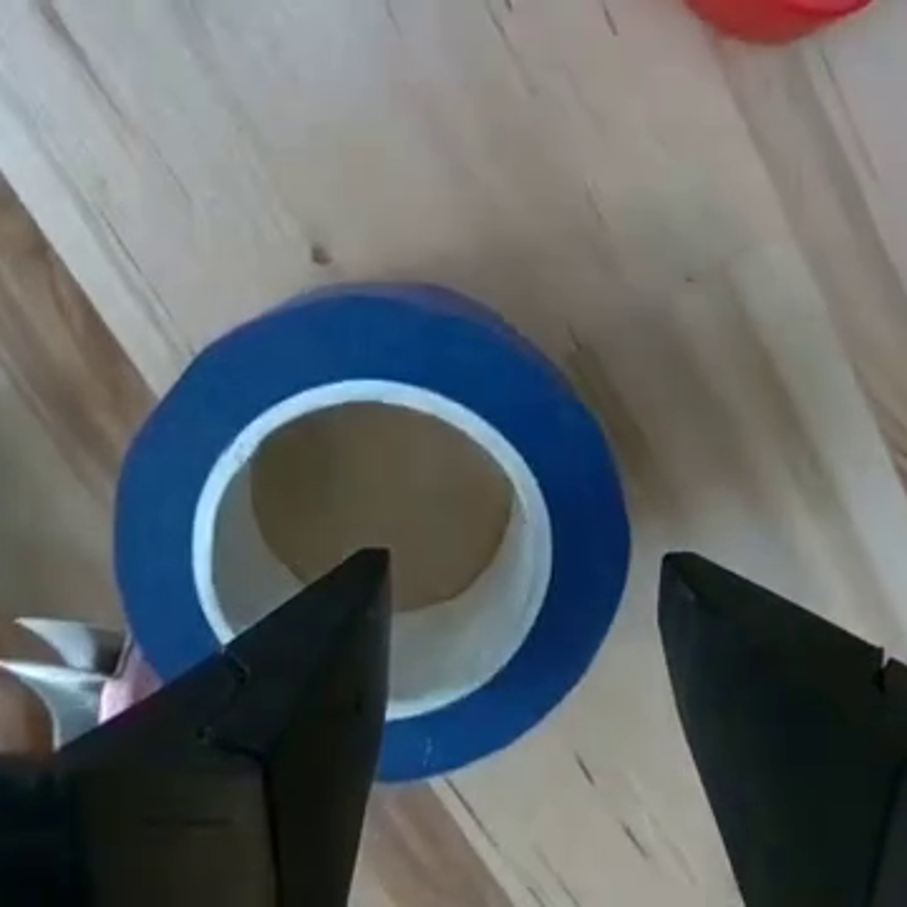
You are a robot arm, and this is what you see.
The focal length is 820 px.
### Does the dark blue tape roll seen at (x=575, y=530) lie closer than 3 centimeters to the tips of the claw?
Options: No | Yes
Yes

